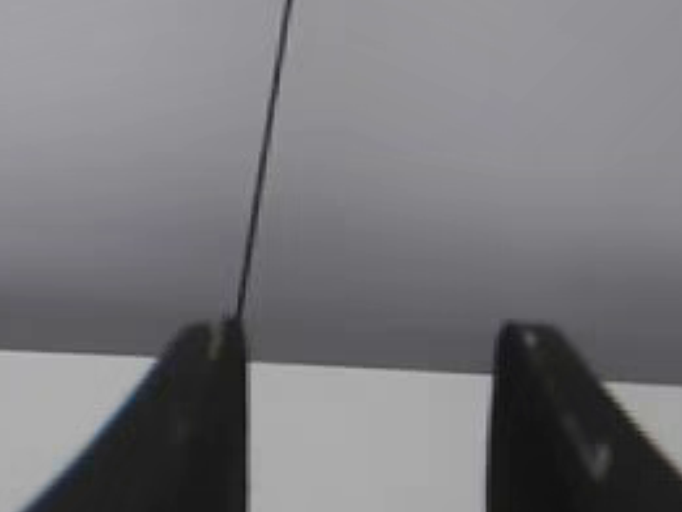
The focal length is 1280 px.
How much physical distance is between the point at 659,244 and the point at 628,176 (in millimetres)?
50

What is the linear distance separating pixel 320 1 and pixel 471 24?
0.07 meters

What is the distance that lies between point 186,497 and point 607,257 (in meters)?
0.60

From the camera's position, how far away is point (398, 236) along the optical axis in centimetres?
65.0

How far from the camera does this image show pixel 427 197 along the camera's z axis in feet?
2.09

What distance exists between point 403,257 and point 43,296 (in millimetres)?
181

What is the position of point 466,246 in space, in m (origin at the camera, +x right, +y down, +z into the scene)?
(0.064, -0.005, 0.660)

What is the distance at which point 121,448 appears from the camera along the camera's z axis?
94mm

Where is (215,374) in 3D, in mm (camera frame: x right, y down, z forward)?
(-10, 9, 106)

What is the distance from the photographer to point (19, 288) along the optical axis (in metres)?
0.64

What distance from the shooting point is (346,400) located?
0.55 metres

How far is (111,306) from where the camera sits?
0.66 metres

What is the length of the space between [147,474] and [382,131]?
52.6cm

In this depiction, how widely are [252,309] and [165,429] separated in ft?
1.88

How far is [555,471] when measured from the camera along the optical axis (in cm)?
9.5

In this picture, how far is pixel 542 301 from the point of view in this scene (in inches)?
27.06

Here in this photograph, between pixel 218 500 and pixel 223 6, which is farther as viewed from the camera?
pixel 223 6

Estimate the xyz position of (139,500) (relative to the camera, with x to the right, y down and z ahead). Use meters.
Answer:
(-0.013, 0.016, 0.088)

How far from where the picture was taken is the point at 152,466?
9.2 centimetres
